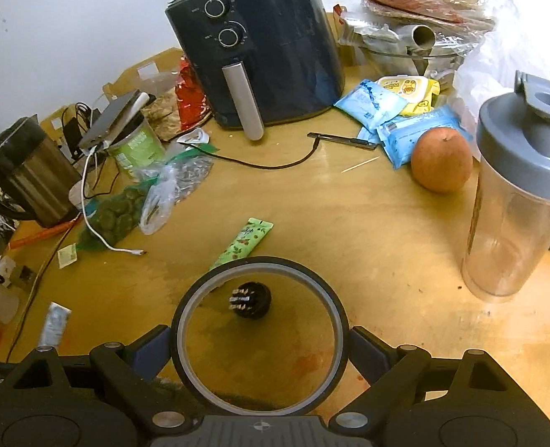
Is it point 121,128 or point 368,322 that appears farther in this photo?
point 121,128

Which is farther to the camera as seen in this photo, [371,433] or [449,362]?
[449,362]

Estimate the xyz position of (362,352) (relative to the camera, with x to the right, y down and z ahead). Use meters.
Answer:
(0.041, 0.059, 0.106)

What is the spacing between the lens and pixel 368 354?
0.330 ft

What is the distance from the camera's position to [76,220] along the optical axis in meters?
0.375

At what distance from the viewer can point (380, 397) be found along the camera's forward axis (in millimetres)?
58

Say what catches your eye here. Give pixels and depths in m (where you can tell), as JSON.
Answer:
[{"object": "table", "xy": [389, 236]}, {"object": "tape ring", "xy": [260, 336]}, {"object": "small black cap", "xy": [254, 301], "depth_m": 0.202}]

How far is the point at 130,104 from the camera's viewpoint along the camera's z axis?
1.068 ft

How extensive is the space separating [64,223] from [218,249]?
345mm

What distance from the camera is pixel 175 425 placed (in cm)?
4.5

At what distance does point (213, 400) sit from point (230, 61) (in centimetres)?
37.3

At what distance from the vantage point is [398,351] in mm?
87

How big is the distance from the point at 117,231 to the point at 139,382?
0.323 m

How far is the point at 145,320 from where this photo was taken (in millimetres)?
248

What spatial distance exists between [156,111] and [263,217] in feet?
1.106

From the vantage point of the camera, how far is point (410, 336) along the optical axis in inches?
6.88

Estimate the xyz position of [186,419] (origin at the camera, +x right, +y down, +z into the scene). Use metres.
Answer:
(-0.022, 0.048, 0.048)

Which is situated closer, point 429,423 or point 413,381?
point 429,423
